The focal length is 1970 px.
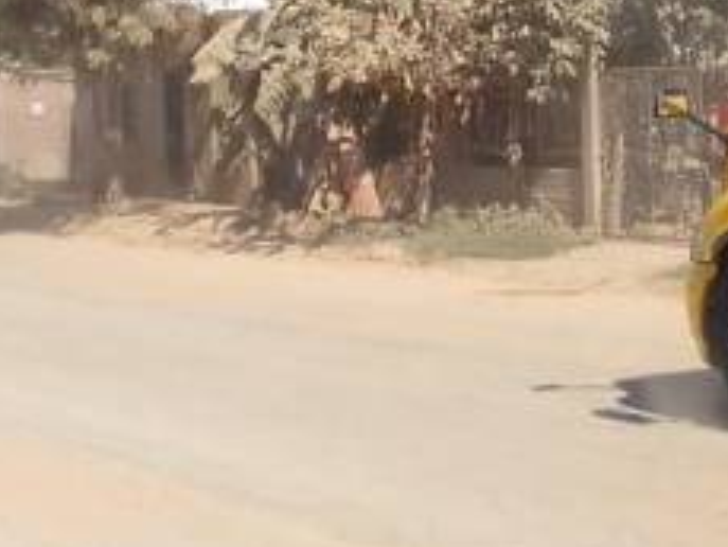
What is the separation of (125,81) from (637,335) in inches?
847

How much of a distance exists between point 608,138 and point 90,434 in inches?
487

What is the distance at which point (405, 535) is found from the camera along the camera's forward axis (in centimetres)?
851

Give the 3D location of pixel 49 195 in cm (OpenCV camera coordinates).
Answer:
(-622, -158, 4030)

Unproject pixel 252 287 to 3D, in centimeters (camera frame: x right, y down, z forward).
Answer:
(-117, 14, 2143)

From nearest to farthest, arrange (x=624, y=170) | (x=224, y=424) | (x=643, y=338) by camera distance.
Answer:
(x=224, y=424) → (x=643, y=338) → (x=624, y=170)

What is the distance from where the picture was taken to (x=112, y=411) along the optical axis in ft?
41.5

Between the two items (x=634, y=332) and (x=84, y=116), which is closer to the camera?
(x=634, y=332)

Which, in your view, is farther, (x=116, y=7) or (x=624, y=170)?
(x=116, y=7)

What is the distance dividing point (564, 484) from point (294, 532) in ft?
4.86

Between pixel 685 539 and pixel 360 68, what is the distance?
16.3 metres

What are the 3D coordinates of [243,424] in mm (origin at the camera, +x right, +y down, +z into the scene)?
(-697, 882, 11848)

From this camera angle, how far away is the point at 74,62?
31072 mm

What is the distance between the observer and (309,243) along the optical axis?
84.7 ft

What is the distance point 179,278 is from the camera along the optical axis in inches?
910

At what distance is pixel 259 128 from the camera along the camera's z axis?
96.8 ft

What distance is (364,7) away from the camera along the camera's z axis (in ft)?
80.2

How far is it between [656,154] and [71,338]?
793cm

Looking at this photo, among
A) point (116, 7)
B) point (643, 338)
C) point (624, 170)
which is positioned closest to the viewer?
point (643, 338)

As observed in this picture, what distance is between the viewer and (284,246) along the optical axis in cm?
2611

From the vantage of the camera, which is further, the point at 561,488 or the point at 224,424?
the point at 224,424

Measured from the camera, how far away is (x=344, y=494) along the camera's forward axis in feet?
31.2

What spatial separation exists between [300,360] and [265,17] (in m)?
11.7
